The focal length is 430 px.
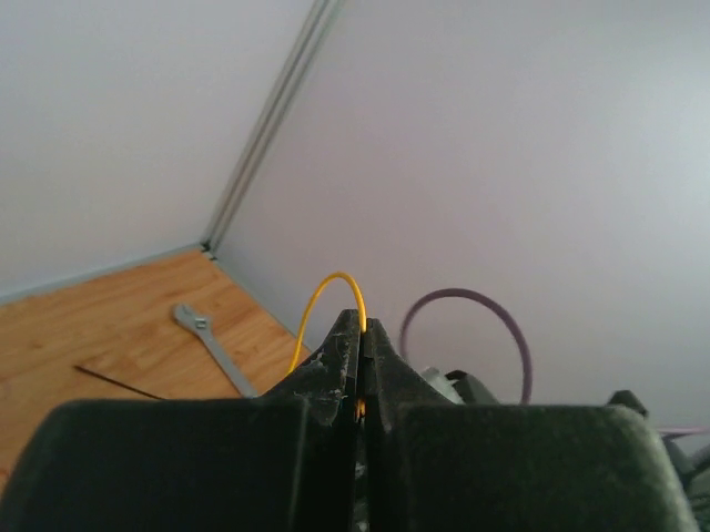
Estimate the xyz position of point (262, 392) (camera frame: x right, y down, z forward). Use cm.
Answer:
(-17.8, 22.0, 77.4)

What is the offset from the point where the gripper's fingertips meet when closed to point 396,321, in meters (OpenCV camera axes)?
(0.073, 0.091, 0.761)

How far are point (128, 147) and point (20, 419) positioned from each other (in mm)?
403

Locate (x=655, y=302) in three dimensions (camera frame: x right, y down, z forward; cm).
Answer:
(48.4, 5.3, 70.7)

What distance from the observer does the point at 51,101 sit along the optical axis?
52.2cm

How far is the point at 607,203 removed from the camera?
69.8 cm

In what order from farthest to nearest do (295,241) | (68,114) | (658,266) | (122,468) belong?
(295,241) > (658,266) > (68,114) > (122,468)

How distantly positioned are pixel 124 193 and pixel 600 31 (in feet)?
2.610

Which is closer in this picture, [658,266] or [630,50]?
[630,50]

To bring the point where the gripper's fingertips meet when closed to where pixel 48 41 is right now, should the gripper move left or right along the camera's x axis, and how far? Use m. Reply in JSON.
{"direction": "left", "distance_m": 0.348}

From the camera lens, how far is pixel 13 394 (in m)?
0.552

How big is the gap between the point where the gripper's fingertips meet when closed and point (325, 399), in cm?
7.2

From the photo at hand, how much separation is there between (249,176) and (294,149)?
0.127 m

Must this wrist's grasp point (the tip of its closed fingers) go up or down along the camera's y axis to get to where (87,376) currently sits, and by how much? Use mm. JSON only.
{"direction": "down", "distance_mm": 136}

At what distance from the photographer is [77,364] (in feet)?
2.060

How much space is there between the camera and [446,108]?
2.497 feet

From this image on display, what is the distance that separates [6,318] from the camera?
62.1 cm

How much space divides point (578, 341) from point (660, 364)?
0.429ft

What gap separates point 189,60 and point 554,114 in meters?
0.577

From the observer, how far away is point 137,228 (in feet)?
2.649

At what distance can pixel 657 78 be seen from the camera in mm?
631

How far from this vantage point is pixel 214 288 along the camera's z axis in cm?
91.4

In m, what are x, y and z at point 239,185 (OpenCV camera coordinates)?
(-0.273, -0.188, 0.963)

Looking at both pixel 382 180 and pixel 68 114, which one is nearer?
pixel 68 114

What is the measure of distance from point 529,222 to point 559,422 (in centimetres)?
77.8

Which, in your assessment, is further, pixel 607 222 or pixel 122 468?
pixel 607 222

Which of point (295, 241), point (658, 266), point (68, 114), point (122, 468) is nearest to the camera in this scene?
point (122, 468)
